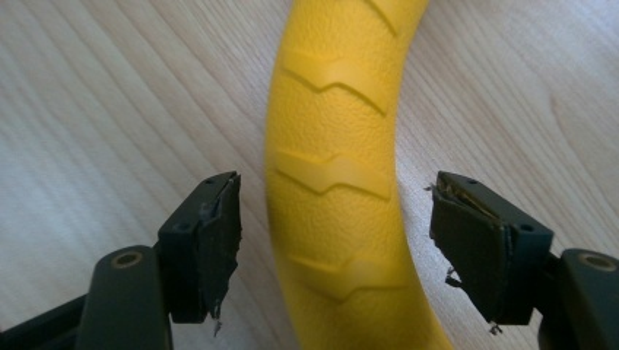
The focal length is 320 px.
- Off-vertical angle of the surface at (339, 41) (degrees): 83
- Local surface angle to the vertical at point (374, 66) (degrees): 68
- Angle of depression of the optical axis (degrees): 86
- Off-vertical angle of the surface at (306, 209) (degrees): 62
